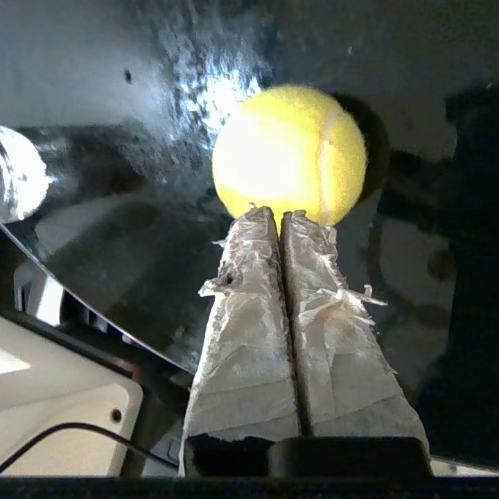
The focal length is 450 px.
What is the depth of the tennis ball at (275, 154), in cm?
19.2
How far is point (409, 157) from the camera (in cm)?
20.8
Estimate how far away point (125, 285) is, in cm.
30.7
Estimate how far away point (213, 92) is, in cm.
24.5
